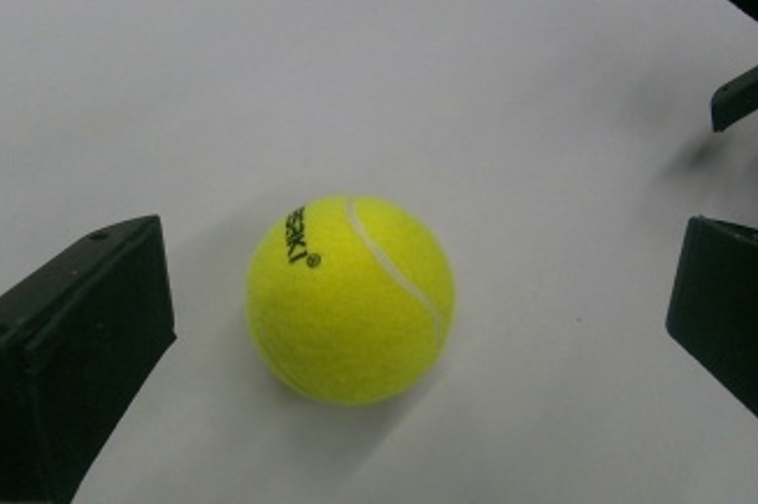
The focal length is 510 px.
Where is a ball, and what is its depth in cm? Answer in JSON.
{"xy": [349, 298], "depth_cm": 13.3}
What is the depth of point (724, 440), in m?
0.219
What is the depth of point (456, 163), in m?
0.251
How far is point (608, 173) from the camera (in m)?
0.279
